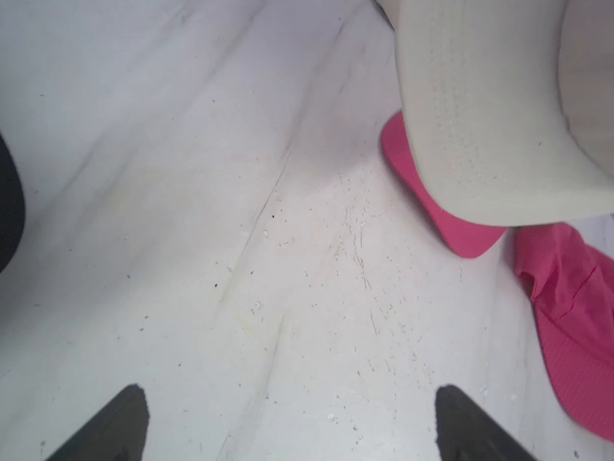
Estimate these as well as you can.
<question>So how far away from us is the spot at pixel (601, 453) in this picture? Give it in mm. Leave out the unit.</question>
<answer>362</answer>
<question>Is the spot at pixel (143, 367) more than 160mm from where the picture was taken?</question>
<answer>yes</answer>
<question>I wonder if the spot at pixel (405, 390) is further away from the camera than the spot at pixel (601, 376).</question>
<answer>no</answer>
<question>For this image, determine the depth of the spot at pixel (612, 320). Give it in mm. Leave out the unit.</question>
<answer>367</answer>
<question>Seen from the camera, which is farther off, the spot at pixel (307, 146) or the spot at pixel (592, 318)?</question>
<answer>spot at pixel (592, 318)</answer>
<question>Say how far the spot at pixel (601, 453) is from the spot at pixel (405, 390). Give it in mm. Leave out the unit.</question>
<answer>254</answer>
